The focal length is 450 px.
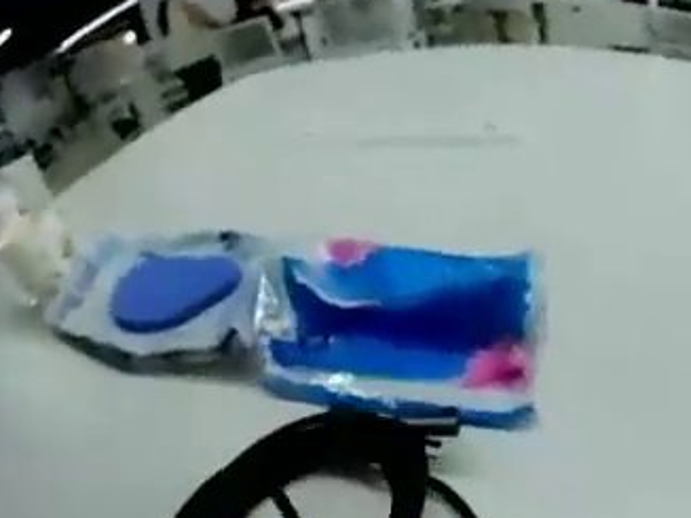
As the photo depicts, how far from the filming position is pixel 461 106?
0.503 metres

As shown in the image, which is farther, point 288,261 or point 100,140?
point 100,140

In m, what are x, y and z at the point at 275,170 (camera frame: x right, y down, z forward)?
(-0.070, -0.092, 0.447)

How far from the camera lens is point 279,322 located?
21.7 cm

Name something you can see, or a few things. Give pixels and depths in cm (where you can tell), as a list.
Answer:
- black cable coil [406,491]
- bagged blue disc [165,294]: 27.9 cm
- blue packet [408,328]: 20.5 cm

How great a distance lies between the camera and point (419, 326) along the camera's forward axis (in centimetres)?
20.4

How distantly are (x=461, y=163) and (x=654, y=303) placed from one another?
0.208 meters

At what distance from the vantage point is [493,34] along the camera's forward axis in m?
2.441

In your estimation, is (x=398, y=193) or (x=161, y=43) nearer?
(x=398, y=193)

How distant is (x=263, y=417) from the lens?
0.634 ft

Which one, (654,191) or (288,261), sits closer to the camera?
(288,261)

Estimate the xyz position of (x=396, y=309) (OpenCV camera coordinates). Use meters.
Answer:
(0.024, 0.023, 0.205)

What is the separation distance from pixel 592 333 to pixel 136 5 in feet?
17.440

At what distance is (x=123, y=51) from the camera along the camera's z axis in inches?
155.46

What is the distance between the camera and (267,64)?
9.102ft

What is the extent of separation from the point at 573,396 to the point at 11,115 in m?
5.262

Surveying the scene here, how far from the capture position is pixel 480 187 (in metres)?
0.327
